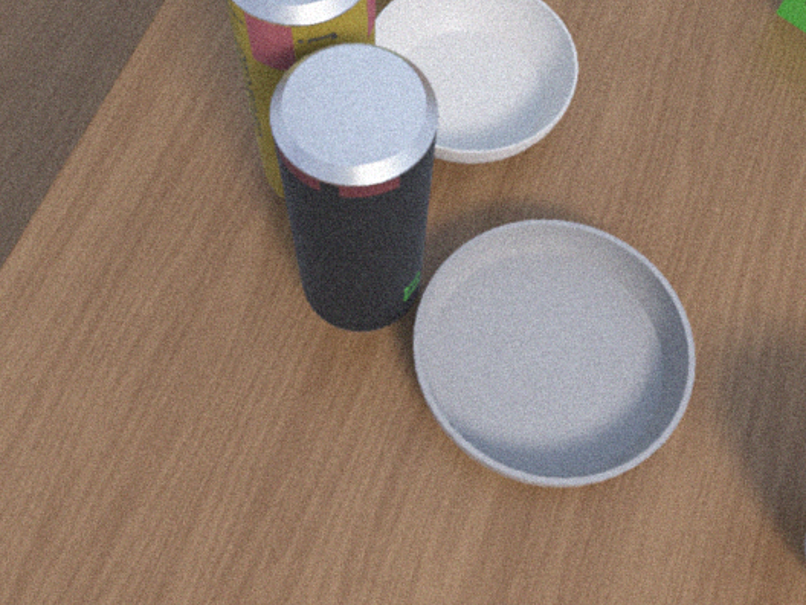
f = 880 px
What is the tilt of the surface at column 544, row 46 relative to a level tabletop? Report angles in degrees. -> 58
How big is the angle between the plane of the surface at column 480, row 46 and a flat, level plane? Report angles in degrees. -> 0
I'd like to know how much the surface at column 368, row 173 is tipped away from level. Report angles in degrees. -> 44
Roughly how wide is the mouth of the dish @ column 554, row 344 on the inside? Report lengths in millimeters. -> 111
